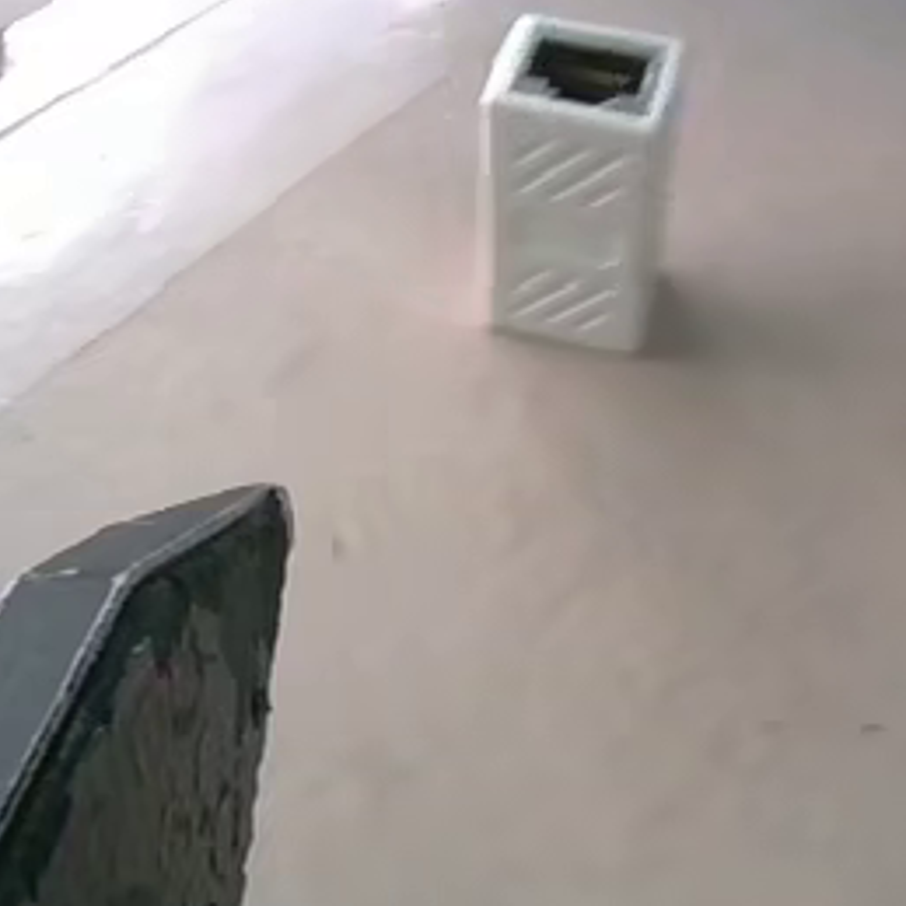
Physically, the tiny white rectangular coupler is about 1.5 in in length.
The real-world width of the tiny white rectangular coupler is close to 0.8 in.
